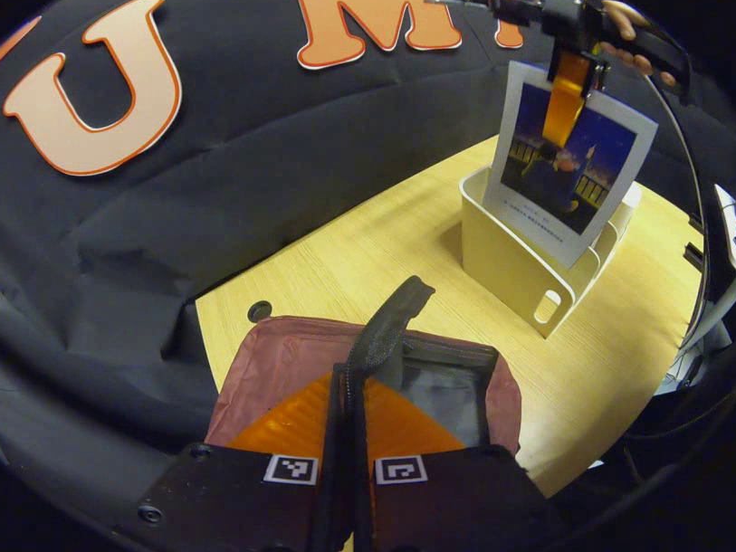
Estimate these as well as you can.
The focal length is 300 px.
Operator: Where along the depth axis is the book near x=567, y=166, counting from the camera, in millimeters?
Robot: Depth: 241 millimeters.
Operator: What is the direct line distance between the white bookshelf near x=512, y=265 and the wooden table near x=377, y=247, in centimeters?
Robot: Somewhere around 29.5 centimeters.
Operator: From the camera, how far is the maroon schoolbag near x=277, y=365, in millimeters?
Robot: Roughly 364 millimeters from the viewpoint.
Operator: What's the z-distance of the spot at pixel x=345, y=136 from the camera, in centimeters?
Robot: The depth is 47.9 centimeters.
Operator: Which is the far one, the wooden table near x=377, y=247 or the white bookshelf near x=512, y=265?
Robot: Probably the wooden table.
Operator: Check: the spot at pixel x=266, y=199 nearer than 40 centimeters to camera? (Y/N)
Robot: N
